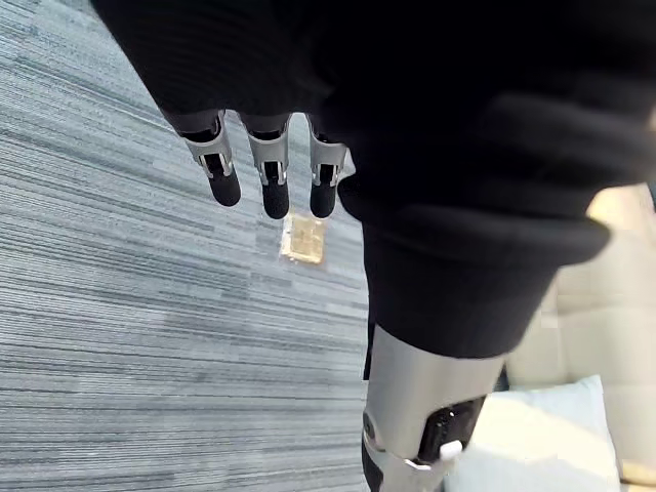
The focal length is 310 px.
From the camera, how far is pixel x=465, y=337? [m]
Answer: 0.061 meters
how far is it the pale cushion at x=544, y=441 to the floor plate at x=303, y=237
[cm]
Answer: 73.8 centimeters
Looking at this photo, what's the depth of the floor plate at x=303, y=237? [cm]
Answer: 73.5 centimeters
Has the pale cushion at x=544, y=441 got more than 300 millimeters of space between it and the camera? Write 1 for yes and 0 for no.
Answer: 1
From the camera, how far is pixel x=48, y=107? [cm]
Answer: 51.2 centimeters
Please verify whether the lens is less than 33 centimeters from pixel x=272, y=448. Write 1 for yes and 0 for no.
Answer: 0
